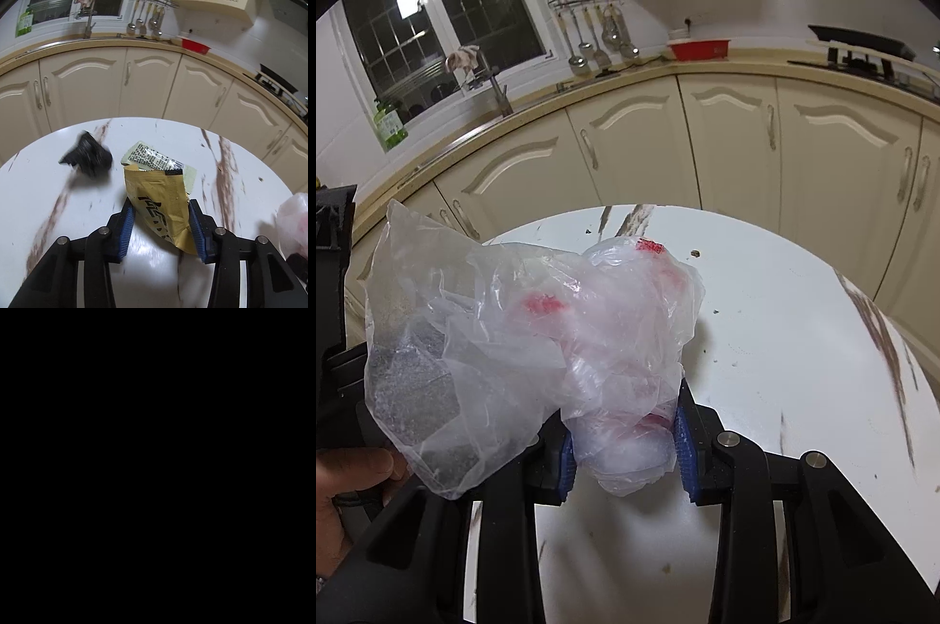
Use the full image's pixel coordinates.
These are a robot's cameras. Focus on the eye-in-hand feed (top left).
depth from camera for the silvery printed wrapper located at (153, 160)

16.6 centimetres or so.

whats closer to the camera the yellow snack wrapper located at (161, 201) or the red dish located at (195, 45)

That's the yellow snack wrapper.

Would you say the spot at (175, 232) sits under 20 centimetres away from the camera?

Yes.

